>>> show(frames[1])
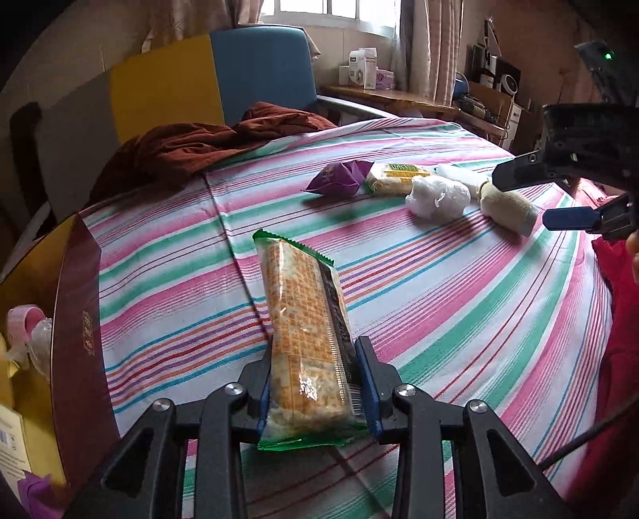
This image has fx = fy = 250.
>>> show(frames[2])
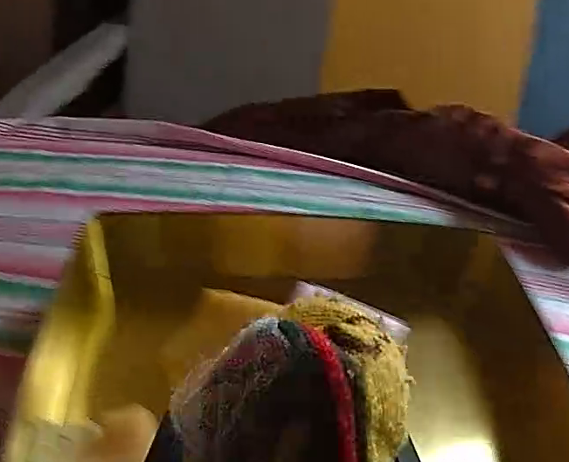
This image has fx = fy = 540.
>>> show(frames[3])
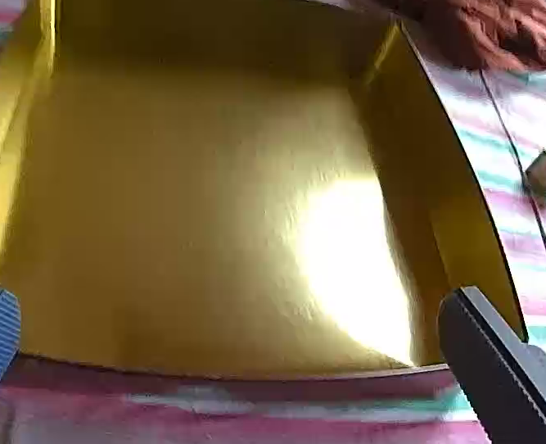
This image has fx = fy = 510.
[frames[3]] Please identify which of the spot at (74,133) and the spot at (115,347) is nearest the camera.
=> the spot at (115,347)
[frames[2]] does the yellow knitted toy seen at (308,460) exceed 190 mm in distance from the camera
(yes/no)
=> no
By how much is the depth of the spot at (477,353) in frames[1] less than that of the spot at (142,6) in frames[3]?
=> 221 mm
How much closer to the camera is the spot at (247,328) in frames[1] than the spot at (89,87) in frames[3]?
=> 179 mm
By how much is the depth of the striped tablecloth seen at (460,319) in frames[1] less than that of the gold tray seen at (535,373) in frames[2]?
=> 148 mm
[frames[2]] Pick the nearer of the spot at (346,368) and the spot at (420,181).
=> the spot at (346,368)
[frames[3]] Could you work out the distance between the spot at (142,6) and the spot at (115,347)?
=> 251 mm
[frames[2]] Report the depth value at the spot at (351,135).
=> 590 mm
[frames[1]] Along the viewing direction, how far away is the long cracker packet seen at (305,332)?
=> 96 mm
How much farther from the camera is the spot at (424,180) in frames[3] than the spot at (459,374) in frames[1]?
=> 218 mm
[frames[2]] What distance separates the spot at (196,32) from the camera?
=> 953 mm
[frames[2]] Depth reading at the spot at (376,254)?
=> 368 mm
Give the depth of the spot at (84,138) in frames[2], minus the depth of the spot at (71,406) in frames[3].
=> 330 mm
